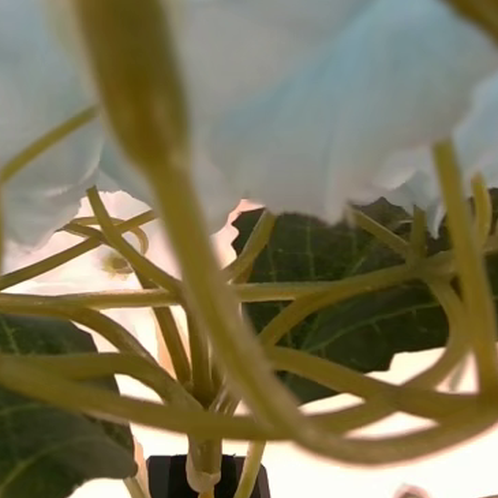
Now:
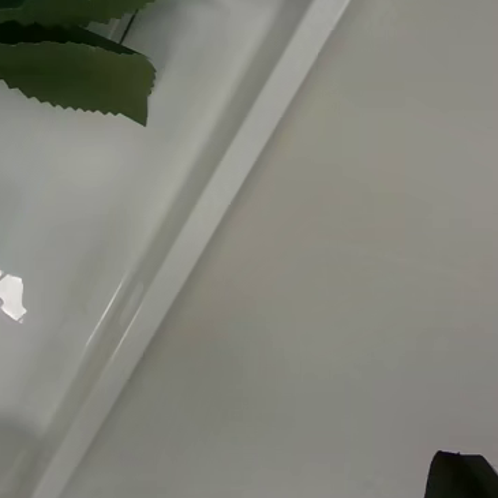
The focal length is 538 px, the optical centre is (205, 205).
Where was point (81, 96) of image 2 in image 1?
out of view
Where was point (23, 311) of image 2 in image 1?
out of view
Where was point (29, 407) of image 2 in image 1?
out of view
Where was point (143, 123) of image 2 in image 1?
out of view
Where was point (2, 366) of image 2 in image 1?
out of view
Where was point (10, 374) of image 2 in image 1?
out of view
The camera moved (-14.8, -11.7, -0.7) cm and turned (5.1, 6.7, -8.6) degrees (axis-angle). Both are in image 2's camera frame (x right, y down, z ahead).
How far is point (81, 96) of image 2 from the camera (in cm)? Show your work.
Same point in image 1: out of view, so can't triangulate
Depth ≈ 22.8 cm
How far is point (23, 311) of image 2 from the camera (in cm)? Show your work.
Same point in image 1: out of view, so can't triangulate
Depth ≈ 26.3 cm
